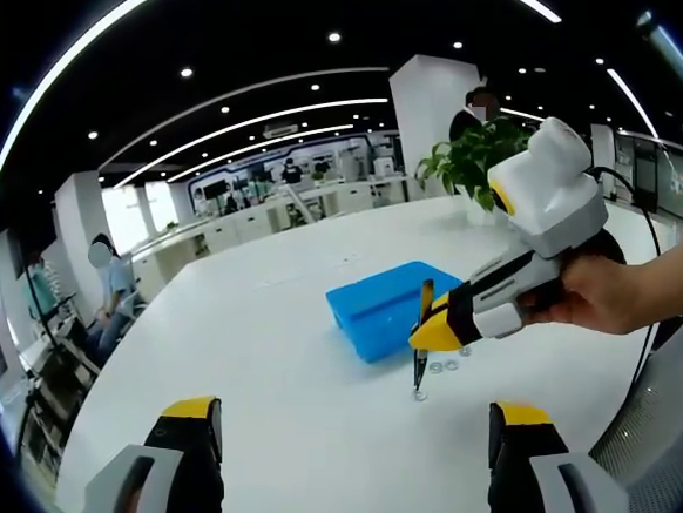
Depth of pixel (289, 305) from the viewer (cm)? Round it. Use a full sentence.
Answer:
Measured from the camera, pixel (289, 305) is 46cm away.
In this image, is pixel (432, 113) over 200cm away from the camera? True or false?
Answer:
true
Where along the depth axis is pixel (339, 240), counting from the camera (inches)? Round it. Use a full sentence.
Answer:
The range from the camera to pixel (339, 240) is 31in.
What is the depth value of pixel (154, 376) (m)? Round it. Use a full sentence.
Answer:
From the lens, pixel (154, 376) is about 0.31m away.
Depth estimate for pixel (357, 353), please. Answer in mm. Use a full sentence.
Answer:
Pixel (357, 353) has a depth from the camera of 300mm.
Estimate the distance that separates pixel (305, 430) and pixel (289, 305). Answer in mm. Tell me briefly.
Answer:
Straight-line distance, pixel (305, 430) to pixel (289, 305): 272mm.
